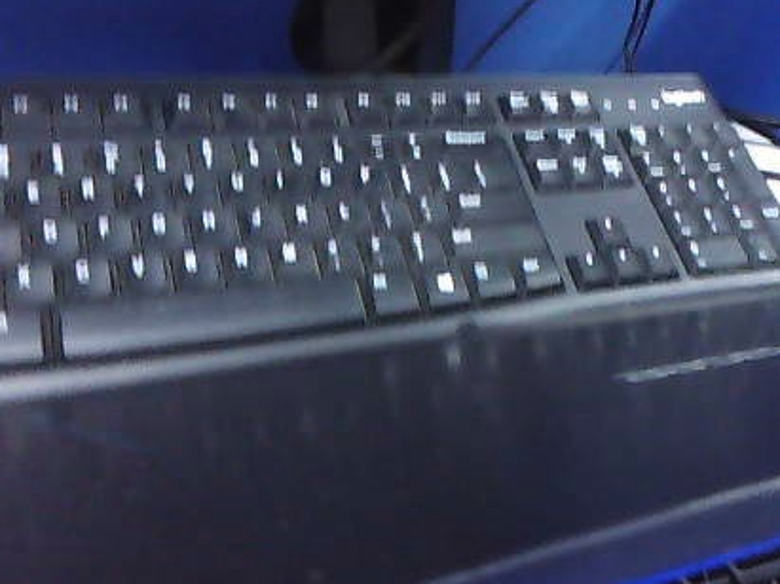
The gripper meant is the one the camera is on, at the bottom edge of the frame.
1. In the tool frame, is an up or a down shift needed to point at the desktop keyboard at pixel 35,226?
Down
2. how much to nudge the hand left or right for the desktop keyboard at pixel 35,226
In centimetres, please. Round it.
16 centimetres to the left
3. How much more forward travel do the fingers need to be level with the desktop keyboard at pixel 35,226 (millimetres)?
About 221 millimetres
